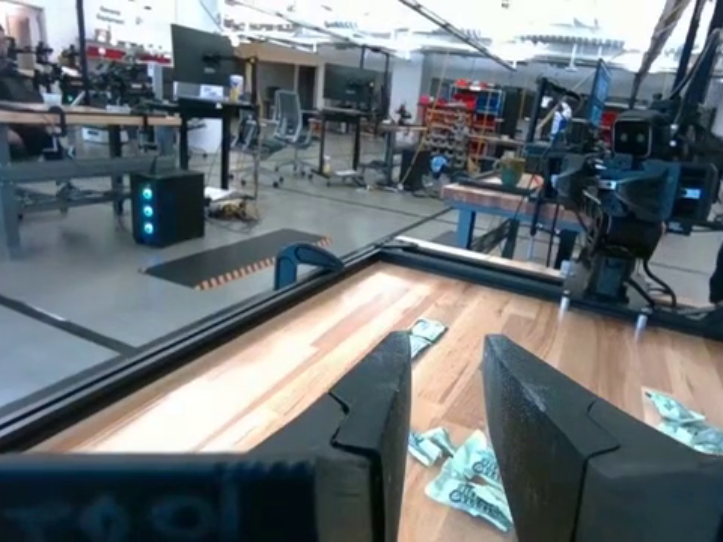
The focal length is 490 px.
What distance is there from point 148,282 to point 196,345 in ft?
8.600

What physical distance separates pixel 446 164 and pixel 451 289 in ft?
13.509

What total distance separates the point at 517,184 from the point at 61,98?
9.704 feet

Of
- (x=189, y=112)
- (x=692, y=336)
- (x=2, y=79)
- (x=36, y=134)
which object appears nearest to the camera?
(x=692, y=336)

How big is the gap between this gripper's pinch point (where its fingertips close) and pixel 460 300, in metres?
0.594

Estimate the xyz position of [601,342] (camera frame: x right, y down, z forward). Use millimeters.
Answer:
(305, 91, 590)

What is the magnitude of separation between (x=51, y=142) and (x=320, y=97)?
2529 millimetres

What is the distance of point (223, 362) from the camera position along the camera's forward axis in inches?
19.02

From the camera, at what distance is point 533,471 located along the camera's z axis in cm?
7.5

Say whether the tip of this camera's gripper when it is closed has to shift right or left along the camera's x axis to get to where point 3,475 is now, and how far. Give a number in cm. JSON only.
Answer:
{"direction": "left", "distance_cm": 4.6}

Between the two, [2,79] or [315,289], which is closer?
[315,289]

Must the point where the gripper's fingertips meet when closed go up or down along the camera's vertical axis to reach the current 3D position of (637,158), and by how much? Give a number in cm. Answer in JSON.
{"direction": "up", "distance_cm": 14.9}

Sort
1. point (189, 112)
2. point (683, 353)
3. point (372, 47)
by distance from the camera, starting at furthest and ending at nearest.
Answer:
point (372, 47)
point (189, 112)
point (683, 353)

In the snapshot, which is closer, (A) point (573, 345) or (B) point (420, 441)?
(B) point (420, 441)

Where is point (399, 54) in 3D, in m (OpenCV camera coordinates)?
(0.386, -2.115, 4.771)

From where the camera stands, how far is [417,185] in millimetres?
4940

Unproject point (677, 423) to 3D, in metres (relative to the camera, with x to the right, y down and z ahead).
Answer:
(0.292, 0.142, 0.421)

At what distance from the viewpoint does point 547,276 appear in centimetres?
78.2

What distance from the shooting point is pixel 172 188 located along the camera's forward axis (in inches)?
137.40

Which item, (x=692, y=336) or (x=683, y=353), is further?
(x=692, y=336)

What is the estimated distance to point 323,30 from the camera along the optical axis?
4785 mm

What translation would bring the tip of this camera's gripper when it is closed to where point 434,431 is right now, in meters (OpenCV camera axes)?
(0.039, 0.110, 0.281)

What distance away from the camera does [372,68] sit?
4886mm

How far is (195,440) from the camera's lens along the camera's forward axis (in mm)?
374

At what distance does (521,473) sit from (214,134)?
17.154ft

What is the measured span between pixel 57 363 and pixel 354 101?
3.776m

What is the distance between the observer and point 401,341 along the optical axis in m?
0.101
